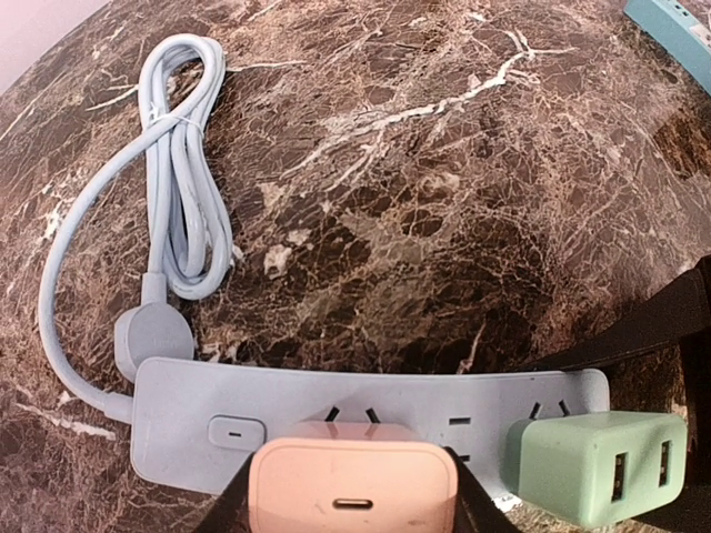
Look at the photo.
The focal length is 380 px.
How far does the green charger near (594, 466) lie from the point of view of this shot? 66 mm
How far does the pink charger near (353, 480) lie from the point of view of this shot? 67 mm
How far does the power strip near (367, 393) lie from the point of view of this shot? 115 mm
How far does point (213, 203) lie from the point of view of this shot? 174 mm
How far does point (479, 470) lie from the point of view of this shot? 109 mm
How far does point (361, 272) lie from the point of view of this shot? 171 mm
